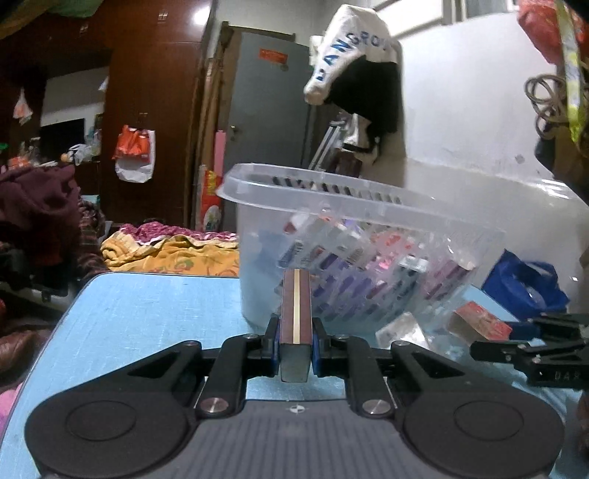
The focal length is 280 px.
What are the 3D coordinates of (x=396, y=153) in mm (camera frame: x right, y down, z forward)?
(502, -535, 1214)

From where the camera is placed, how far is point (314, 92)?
1009 millimetres

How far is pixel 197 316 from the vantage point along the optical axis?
9.77 inches

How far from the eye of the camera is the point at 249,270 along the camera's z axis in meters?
0.228

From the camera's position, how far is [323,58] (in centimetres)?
94.3

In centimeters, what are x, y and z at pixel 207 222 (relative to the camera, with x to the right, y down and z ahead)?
(-79.9, -35.8, 240.5)

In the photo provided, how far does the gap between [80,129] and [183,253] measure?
2204 millimetres

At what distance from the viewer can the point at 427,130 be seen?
99.4cm

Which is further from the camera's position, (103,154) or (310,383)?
(103,154)

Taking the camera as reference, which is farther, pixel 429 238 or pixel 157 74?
pixel 157 74

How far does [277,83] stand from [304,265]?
2.630 m

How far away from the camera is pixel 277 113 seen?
2.355 m

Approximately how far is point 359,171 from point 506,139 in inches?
37.99

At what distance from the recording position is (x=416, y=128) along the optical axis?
1.056m

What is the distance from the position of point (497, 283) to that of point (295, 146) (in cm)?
237.6

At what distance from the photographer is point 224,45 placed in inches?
81.14

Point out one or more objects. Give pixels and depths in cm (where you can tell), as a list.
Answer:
- Kent cigarette pack (295, 314)
- blue table (147, 316): 23.0 cm
- clear plastic basket (360, 258)

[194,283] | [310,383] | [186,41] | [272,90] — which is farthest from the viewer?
[272,90]
